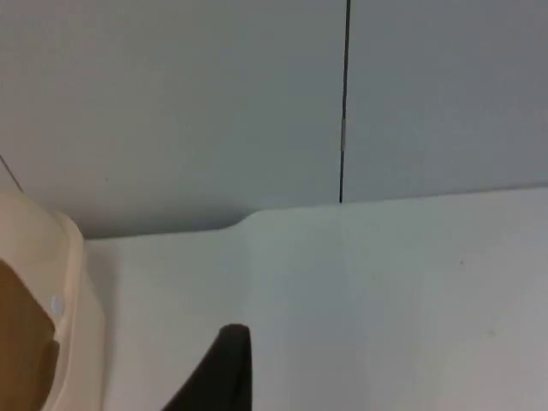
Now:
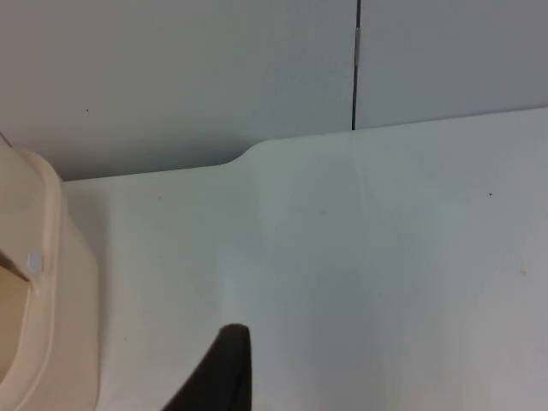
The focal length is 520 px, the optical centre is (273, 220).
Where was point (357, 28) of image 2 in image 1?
[343, 120]
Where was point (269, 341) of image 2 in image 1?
[258, 390]
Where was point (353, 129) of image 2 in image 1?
[340, 203]
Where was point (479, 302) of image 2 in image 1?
[448, 361]
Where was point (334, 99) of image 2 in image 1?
[323, 177]
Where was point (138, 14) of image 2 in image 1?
[160, 102]
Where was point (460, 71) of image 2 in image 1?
[431, 158]
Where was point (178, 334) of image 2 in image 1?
[175, 382]
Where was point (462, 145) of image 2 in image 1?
[435, 222]
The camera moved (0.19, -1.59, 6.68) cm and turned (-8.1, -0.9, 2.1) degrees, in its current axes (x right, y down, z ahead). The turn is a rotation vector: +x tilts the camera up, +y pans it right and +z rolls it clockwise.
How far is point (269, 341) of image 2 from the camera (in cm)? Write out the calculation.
Match in image 1: (258, 390)
Lens distortion: small
Without the rotation = (258, 390) rotated by (8.1, 0.9, -2.1) degrees = (271, 312)
Disparity in y = 312 − 341 = -29 px
Pixels from centre = 312 − 220 = 92 px
Depth = (focal length × move down − pixels from centre × move ahead) / disparity = (520 × (-1.59) − 92 × 6.68) / (-29) = (-826.8 − 614.56) / (-29) = -1441.36 / (-29) = 49.7 cm
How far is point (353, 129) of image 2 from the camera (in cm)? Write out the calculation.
Match in image 1: (340, 203)
Lens distortion: small
Without the rotation = (340, 203) rotated by (8.1, 0.9, -2.1) degrees = (347, 126)
Disparity in x = 347 − 353 = -6 px, too small to triangulate
Depth ≈ 62.3 cm
